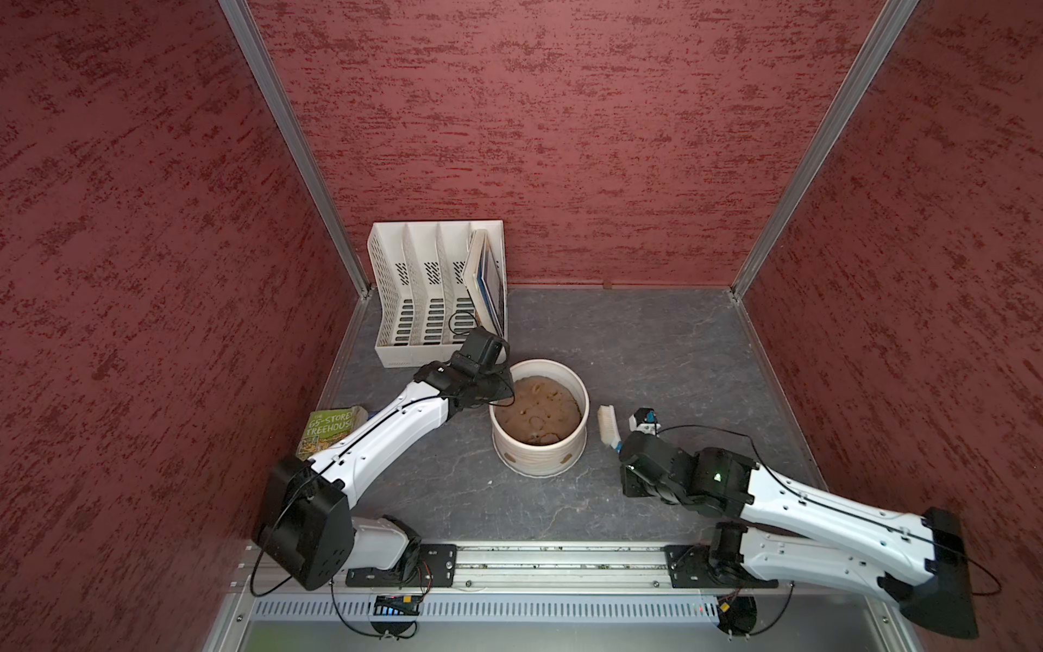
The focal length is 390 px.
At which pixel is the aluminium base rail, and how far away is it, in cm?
(482, 569), 76.6 cm
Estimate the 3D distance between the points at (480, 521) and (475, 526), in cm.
1.3
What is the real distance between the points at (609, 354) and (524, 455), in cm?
42.0
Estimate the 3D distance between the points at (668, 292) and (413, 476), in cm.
89.3
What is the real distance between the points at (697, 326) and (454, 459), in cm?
76.4
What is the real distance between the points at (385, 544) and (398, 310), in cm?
70.1
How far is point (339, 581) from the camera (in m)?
0.743
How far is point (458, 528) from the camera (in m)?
0.802
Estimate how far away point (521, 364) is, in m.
0.856
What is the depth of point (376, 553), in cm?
57.8
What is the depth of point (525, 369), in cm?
85.2
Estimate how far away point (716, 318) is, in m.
1.169
